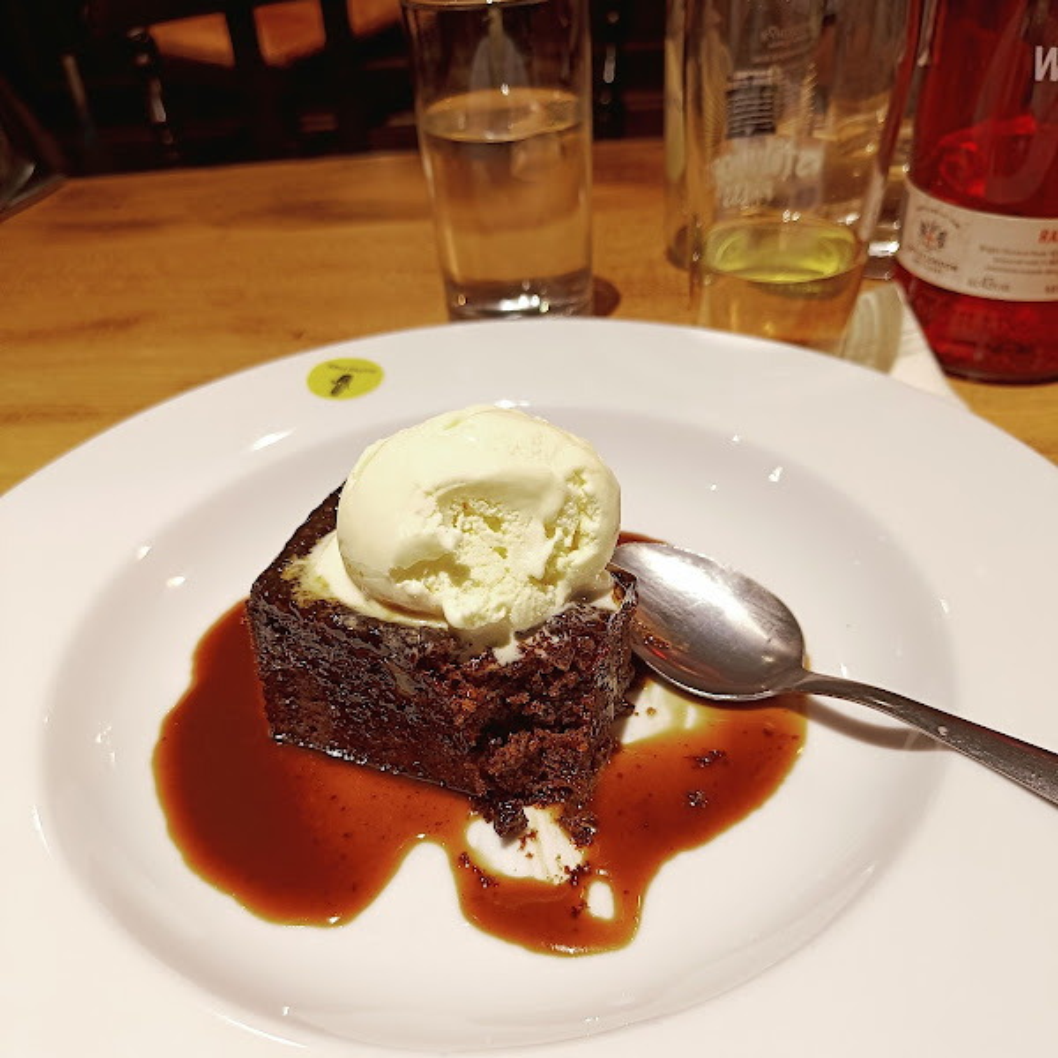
max dimension of the green logo on plate near <344, 378>:
1.9 cm
the vanilla ice cream scoop near <478, 519> width estimate:
5.5 cm
the caramel sauce pool near <381, 817> camera depth:
30.0 cm
closer to viewer the vanilla ice cream scoop near <478, 519> vs the green logo on plate near <344, 378>:
the vanilla ice cream scoop
